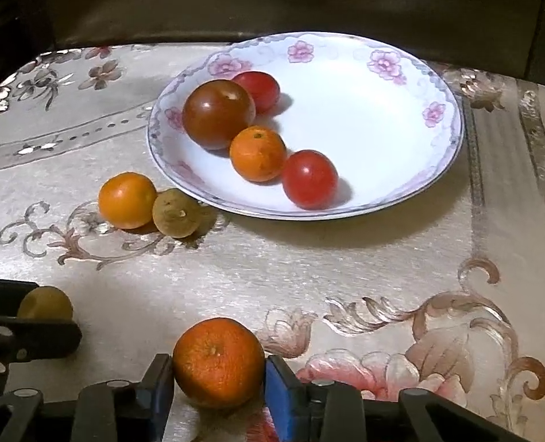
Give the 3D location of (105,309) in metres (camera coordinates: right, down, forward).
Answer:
(-0.081, 0.043, 0.195)

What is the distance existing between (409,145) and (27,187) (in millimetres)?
248

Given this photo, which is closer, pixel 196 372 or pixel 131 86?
pixel 196 372

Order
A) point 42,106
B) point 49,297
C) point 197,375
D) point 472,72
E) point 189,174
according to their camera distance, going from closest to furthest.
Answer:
point 197,375 < point 49,297 < point 189,174 < point 472,72 < point 42,106

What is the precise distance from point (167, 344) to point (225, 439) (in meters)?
0.052

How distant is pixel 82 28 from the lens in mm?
364

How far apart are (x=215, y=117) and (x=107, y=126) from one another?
11.4 cm

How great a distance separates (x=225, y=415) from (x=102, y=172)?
0.177 meters

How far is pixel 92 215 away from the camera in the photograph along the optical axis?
23.6 centimetres

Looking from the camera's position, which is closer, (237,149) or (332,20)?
(237,149)

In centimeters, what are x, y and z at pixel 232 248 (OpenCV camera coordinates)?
(-2.0, 1.4, 21.3)

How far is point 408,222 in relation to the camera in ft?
0.702

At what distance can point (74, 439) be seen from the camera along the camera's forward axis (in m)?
0.062

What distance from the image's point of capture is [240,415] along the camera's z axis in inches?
6.17

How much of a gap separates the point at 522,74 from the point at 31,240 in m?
0.367

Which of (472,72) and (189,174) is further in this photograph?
(472,72)

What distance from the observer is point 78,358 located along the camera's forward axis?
0.581ft

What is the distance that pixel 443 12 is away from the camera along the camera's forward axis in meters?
0.268

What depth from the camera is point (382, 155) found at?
0.778 ft

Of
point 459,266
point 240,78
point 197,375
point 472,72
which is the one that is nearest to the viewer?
point 197,375

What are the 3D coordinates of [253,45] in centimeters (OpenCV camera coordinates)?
(-1.1, -12.8, 29.1)

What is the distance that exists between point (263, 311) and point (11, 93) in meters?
0.340

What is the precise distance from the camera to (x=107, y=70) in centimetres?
34.3
